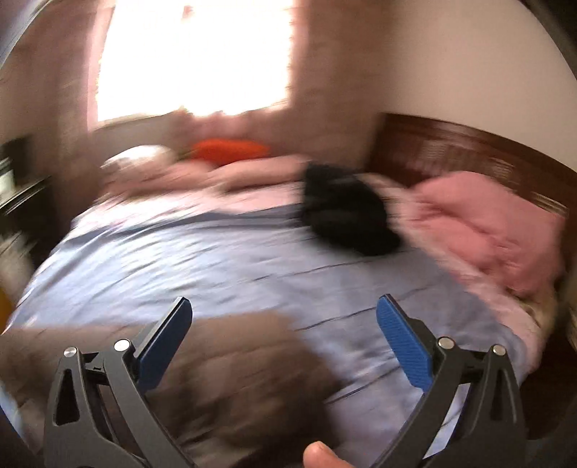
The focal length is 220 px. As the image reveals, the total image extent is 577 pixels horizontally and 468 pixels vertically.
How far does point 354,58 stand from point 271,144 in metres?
0.936

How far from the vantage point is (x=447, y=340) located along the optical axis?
0.206 ft

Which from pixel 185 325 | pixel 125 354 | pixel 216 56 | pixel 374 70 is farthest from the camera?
pixel 374 70

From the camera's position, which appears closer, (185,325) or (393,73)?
(185,325)

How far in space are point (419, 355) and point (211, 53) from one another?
154.2 centimetres

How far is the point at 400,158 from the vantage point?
1.366 metres

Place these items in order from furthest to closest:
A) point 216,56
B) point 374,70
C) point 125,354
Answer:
point 374,70 → point 216,56 → point 125,354

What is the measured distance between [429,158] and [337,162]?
69.6 cm

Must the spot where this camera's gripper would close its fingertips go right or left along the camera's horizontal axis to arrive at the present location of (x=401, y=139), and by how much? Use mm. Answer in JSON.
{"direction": "right", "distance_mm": 843}

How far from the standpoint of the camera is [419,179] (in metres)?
1.225

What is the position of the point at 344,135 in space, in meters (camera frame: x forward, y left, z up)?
(1.484, -0.435, 0.733)

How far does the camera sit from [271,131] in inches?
53.18

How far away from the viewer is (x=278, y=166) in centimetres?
108.6

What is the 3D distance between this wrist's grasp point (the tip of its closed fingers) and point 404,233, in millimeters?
662

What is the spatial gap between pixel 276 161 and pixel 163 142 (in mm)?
766

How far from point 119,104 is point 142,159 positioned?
62.3 cm

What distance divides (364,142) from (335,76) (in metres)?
0.565

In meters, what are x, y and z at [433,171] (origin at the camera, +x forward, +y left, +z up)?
(1.133, -0.935, 0.396)

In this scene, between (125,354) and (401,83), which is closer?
(125,354)

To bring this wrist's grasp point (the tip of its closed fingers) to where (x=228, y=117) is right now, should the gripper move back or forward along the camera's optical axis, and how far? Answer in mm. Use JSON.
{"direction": "forward", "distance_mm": 1094}

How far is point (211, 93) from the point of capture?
3.638ft

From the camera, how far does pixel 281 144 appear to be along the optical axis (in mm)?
1418

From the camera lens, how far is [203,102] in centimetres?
112.8

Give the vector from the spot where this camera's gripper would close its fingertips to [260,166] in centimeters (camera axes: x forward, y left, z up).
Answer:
(91.9, 12.3, 37.0)

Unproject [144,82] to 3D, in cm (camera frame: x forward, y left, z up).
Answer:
(95.4, 90.6, 98.0)

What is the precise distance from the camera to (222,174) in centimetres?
100.6

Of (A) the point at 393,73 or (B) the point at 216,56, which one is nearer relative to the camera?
(B) the point at 216,56
